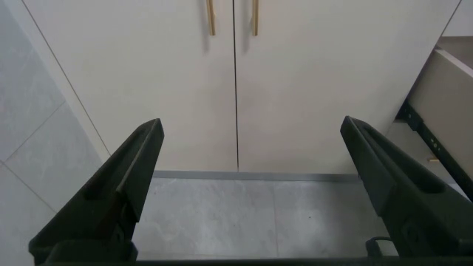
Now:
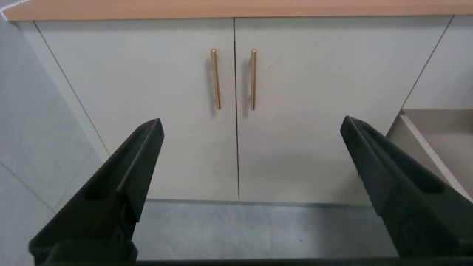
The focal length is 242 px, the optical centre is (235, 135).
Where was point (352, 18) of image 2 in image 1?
out of view
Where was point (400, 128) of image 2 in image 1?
[435, 67]
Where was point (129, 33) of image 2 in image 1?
out of view
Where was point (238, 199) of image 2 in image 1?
[237, 169]
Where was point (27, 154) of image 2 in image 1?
out of view
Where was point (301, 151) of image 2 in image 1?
[313, 102]
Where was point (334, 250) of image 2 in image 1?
[347, 228]
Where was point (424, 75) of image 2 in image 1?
out of view
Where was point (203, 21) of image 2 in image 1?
out of view
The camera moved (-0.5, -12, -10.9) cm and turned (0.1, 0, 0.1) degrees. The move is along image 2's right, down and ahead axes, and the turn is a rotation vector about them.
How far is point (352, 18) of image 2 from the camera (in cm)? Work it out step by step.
In image 1: out of view, so can't triangulate
Depth ≈ 41.3 cm
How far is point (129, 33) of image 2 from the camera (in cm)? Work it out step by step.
In image 1: out of view, so can't triangulate
Depth ≈ 44.5 cm
